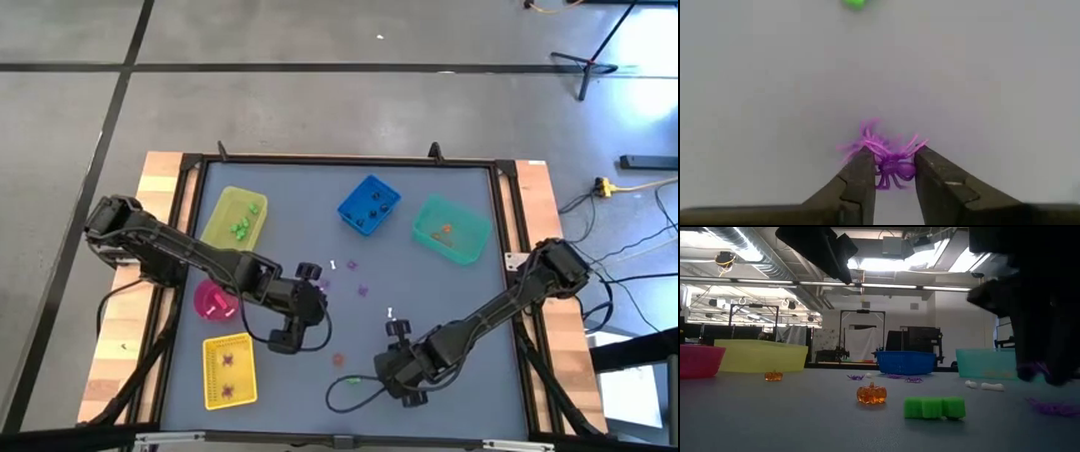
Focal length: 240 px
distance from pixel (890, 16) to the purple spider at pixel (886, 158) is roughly 8 centimetres
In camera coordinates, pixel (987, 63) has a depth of 13 centimetres.
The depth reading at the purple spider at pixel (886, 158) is 10 centimetres.
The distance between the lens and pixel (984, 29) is 13 centimetres.
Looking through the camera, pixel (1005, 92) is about 13 centimetres away.
